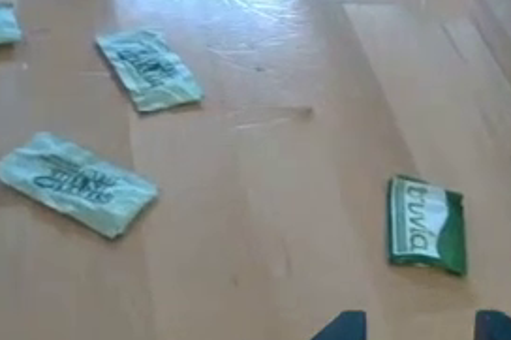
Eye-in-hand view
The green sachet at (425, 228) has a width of 0.04 meters.
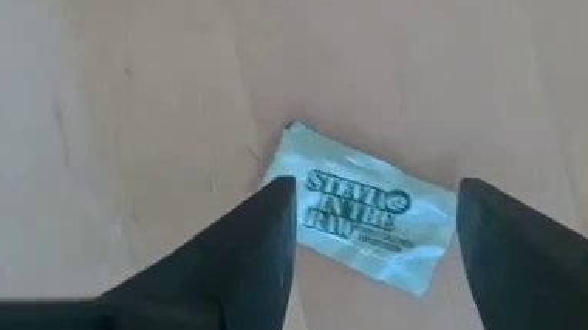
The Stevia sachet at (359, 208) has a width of 0.03 meters.
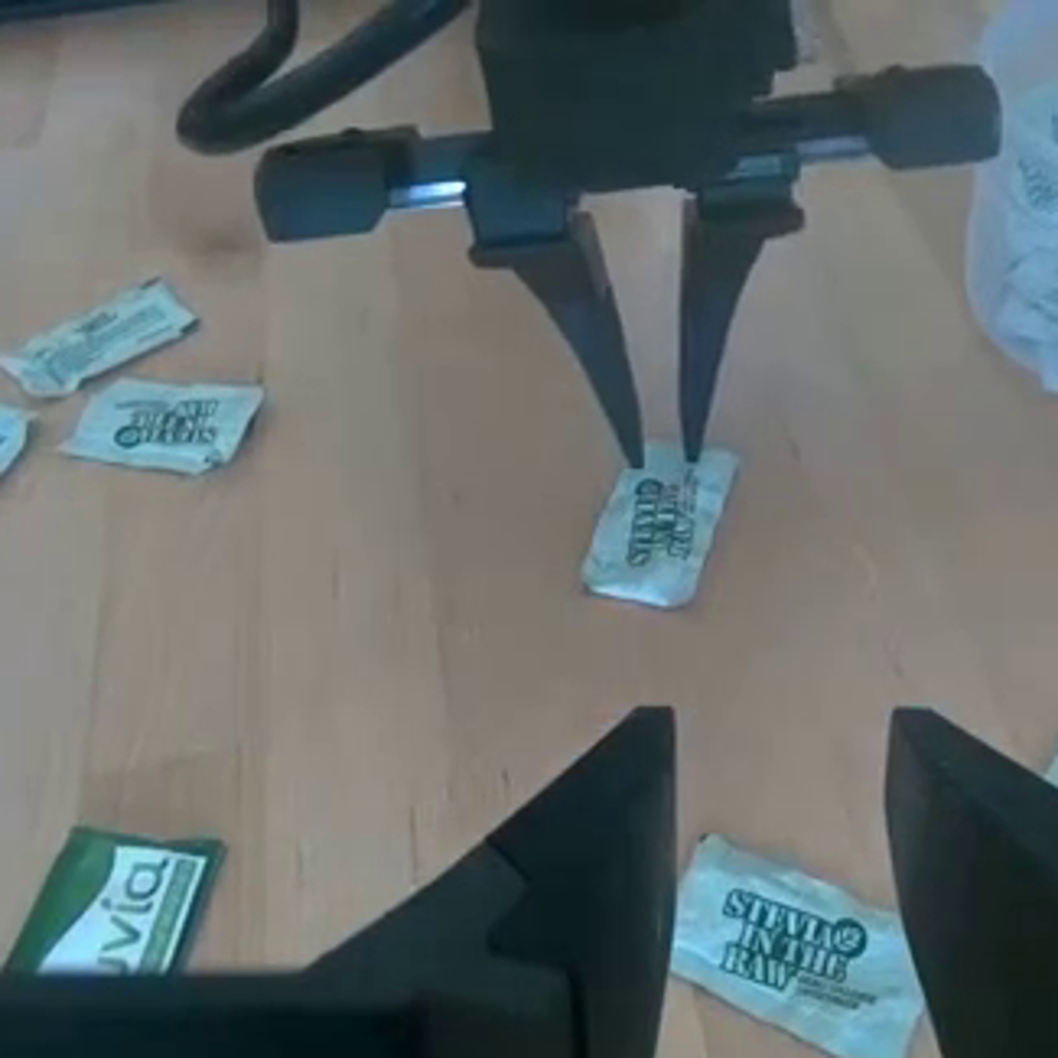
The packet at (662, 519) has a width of 0.03 meters.
